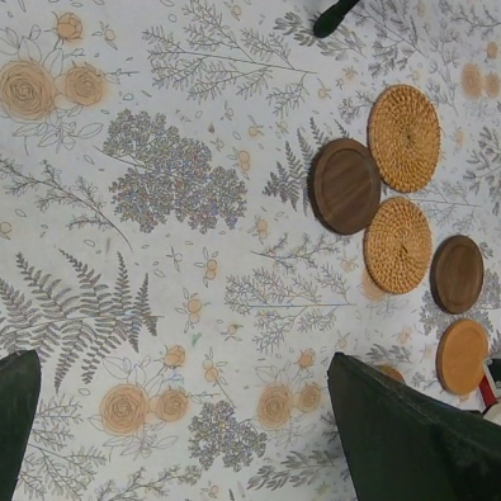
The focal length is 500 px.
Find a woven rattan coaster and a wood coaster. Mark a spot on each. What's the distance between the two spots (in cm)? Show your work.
Woven rattan coaster: pixel (403, 124), depth ~ 50.2 cm
Wood coaster: pixel (346, 182), depth ~ 46.8 cm
Offset in the image plane ~ 9.6 cm
Depth offset = 50.2 - 46.8 = 3.4 cm
Straight-line distance = sqrt(offset in the image plane**2 + depth offset**2) = sqrt(9.6**2 + 3.4**2) = 10.2 cm
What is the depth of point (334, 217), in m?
0.462
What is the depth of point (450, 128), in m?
0.545
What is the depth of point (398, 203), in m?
0.506
